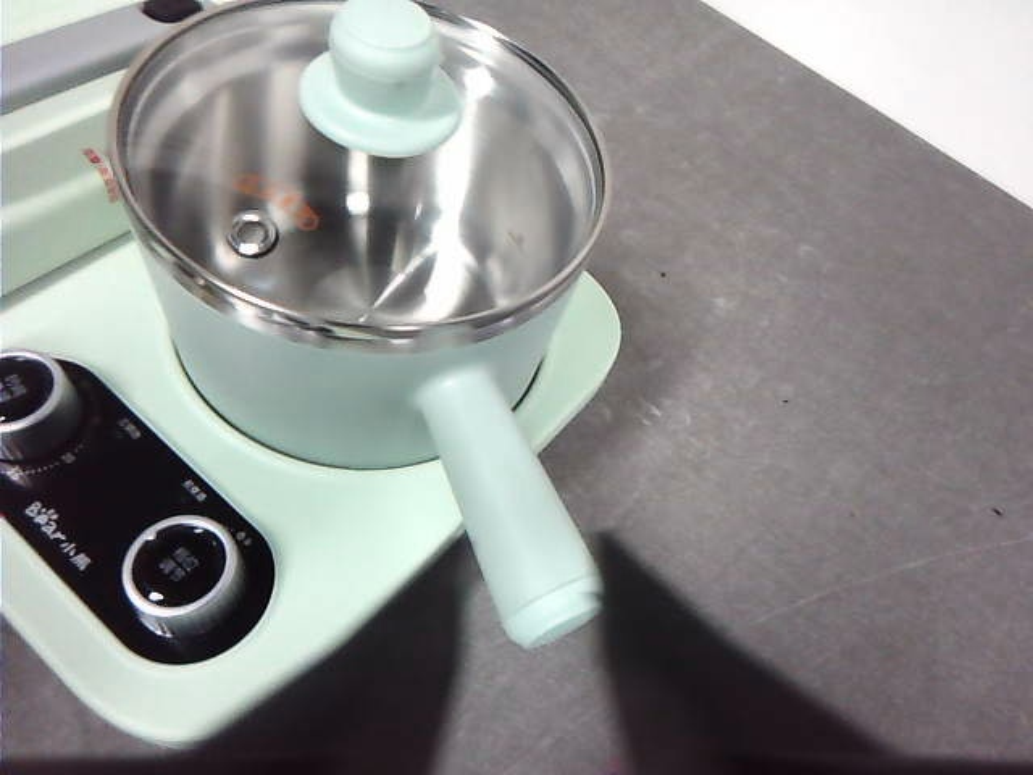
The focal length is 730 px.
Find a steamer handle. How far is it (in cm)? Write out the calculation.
Position in the image: (506, 514)
Edges: (459, 370), (564, 634)
Apparent span = √((564 - 459)² + (634 - 370)²) = 284 px
Real span ≈ 8.4 cm
Depth = focal length · real span / apparent span = 730 · 8.4 / 284 = 21.6 cm
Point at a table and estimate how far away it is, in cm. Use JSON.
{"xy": [840, 483], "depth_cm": 38.8}
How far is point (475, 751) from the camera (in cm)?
28.2
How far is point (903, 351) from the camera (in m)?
0.453
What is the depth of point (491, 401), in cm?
22.6
